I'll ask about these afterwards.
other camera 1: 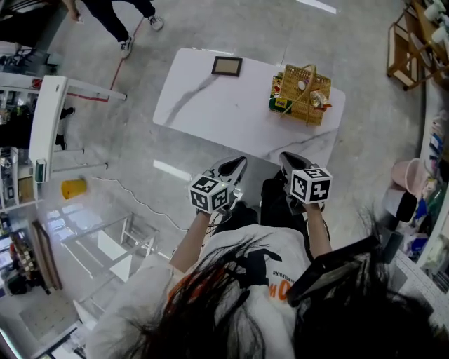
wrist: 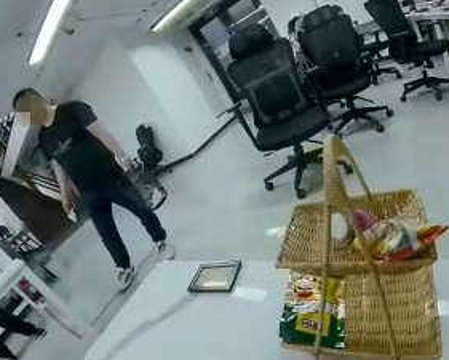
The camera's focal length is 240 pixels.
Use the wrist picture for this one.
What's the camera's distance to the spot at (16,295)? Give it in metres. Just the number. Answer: 2.24
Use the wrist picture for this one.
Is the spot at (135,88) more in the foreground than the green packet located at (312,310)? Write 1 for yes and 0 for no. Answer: 0
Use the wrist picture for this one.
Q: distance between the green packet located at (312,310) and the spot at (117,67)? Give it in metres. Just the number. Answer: 5.20
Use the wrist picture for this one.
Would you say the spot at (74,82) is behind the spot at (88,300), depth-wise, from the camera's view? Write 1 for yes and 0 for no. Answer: 1
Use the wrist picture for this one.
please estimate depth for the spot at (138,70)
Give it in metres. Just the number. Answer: 4.41
